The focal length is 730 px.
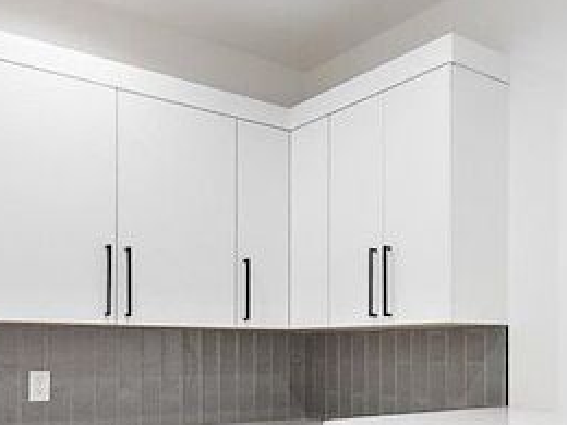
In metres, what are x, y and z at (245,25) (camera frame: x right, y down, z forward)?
(-0.16, -0.78, 3.32)

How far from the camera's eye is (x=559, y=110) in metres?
2.53

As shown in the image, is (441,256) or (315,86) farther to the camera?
(315,86)

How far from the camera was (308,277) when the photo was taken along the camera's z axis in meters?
3.08

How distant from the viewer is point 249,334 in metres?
3.43

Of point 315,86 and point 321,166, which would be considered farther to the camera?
point 315,86

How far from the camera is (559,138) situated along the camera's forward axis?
8.26ft

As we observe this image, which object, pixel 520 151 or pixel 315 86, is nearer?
pixel 520 151

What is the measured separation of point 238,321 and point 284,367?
0.63 meters

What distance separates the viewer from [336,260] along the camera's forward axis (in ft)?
9.62

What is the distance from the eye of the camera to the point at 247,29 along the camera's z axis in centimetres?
336

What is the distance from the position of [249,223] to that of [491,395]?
1.23 meters

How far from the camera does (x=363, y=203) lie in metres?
2.84

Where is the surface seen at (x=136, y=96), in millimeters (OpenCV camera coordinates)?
(-554, -420, 2903)

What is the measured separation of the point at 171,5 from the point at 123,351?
1.43 m

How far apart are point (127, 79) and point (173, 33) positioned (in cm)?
58

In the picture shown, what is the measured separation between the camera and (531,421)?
197 cm

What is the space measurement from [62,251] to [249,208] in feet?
2.73

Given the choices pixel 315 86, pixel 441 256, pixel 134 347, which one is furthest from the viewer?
pixel 315 86

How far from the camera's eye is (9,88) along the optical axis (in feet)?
8.61

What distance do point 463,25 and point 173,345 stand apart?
5.84 feet

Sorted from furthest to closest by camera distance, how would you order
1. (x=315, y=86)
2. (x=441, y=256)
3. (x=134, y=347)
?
(x=315, y=86), (x=134, y=347), (x=441, y=256)

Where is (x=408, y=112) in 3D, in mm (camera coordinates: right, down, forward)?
(452, -344, 2667)
